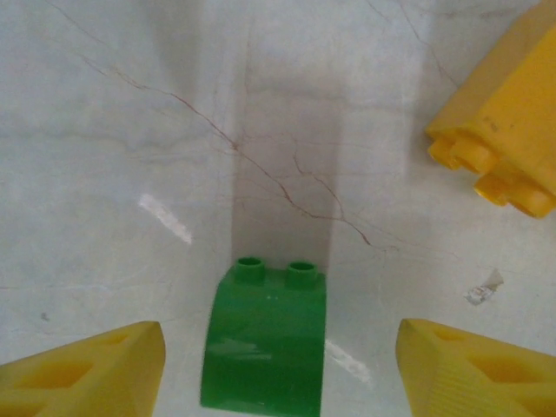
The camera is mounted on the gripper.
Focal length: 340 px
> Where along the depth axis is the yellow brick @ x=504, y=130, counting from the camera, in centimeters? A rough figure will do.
7 centimeters.
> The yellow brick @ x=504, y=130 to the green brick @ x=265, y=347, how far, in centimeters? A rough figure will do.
7 centimeters.
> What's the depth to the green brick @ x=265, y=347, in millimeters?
88 millimeters.
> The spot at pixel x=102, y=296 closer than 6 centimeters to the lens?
No.
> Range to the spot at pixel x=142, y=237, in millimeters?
116 millimeters.
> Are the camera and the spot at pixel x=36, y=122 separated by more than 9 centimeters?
Yes.
